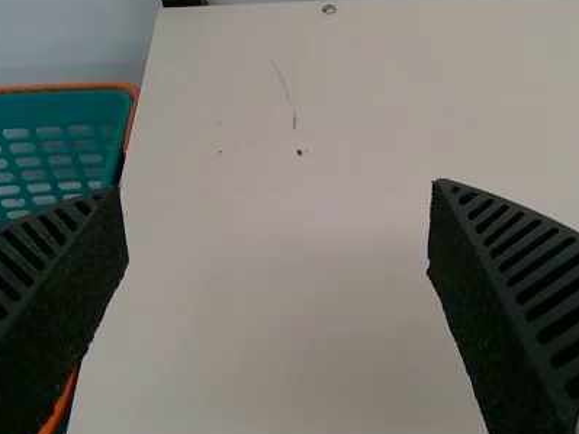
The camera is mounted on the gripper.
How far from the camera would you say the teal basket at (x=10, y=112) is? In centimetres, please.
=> 57 cm
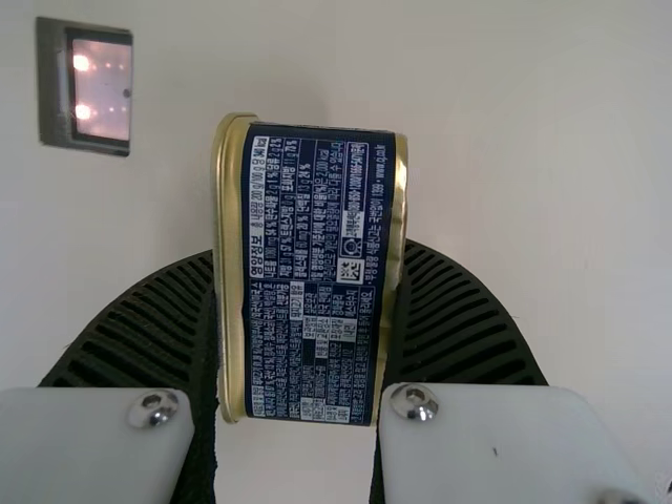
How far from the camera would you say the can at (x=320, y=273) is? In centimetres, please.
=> 10 cm
